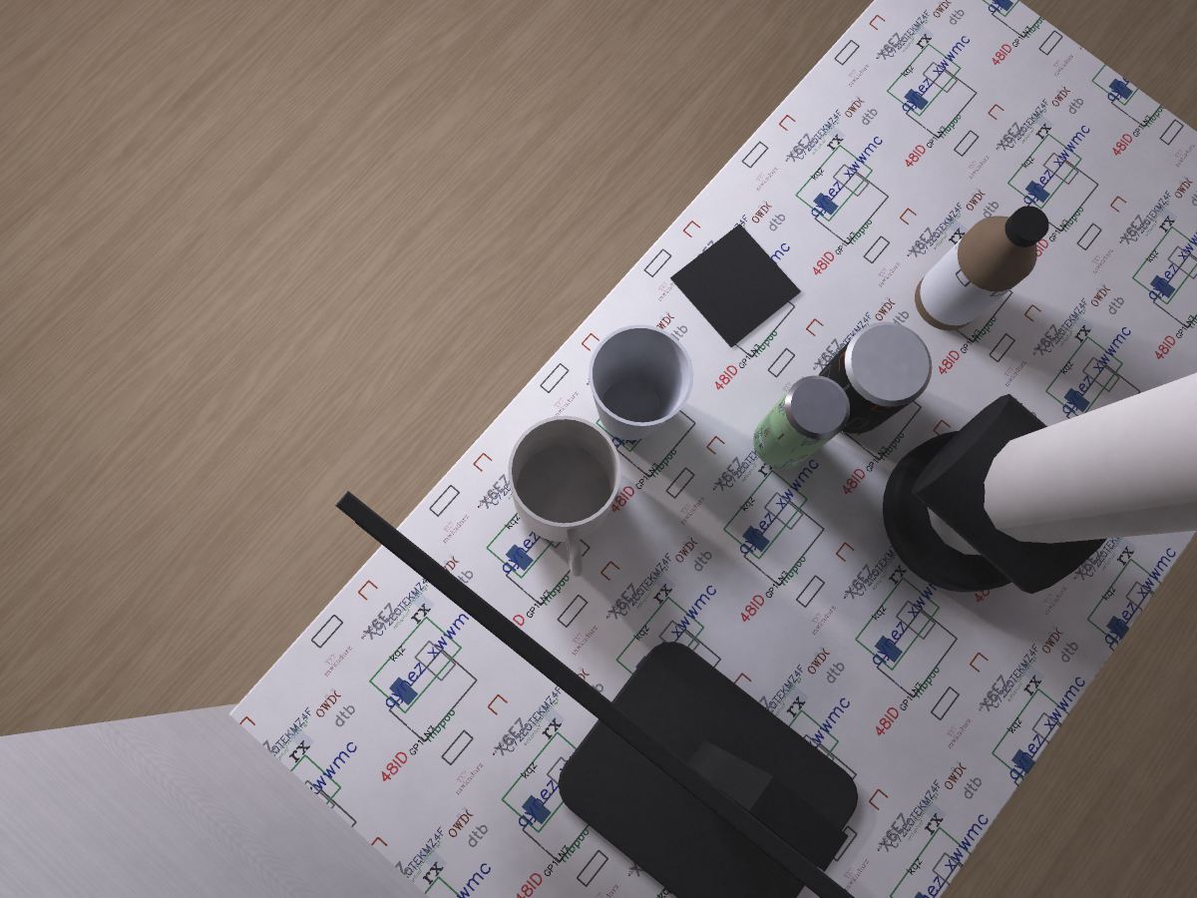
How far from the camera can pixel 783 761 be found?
851mm

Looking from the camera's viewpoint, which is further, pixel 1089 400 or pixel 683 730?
pixel 1089 400

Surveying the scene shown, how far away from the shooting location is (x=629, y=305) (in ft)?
3.089

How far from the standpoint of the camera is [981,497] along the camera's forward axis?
2.491ft

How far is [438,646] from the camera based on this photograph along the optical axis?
34.15 inches

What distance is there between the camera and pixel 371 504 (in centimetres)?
173.7

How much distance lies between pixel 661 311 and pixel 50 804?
63.9cm

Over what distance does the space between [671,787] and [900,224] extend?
0.576 meters

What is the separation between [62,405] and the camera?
174.8 centimetres

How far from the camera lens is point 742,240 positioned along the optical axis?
958 mm

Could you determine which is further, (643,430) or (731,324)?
(731,324)

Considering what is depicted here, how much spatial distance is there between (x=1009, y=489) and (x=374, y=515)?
0.489 m

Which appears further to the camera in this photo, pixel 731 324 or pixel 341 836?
pixel 731 324

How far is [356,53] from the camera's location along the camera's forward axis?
6.291 feet

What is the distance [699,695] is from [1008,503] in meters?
0.309

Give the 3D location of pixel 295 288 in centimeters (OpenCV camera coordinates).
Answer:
(-55.5, -29.3, 181.2)

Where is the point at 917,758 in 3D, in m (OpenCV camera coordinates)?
(0.279, 0.271, 0.866)
